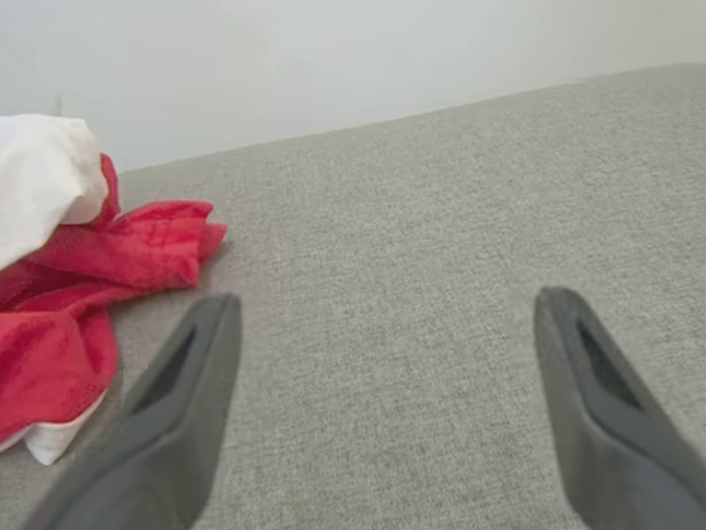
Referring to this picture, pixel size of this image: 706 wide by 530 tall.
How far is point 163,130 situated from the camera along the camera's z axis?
1.941 ft

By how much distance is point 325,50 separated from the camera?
0.572 metres

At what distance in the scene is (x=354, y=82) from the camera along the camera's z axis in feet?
1.918

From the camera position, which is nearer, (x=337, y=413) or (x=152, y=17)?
(x=337, y=413)

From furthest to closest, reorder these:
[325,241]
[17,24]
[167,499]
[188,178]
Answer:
[17,24], [188,178], [325,241], [167,499]

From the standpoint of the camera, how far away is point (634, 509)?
0.074m

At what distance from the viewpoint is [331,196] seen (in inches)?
13.63

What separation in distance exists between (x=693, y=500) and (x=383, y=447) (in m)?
0.144

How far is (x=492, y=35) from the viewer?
57.6 cm

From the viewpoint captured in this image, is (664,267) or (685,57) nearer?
(664,267)

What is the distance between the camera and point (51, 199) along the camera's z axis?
246 mm

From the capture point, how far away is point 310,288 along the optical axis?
0.921ft

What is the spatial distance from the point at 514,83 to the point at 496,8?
0.200 ft

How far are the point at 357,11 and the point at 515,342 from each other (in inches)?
15.38

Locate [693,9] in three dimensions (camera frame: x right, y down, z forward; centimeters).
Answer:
(27.3, -20.5, 57.7)

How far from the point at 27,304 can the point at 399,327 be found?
5.23 inches

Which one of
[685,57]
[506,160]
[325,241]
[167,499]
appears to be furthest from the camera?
[685,57]

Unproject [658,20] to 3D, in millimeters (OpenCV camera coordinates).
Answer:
(245, -196, 579)

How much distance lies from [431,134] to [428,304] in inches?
6.57

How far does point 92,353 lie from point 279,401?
0.066m

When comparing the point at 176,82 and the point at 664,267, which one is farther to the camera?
the point at 176,82

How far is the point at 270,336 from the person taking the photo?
10.26 inches

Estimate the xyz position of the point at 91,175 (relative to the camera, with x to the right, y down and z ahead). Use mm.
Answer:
(-88, -30, 259)
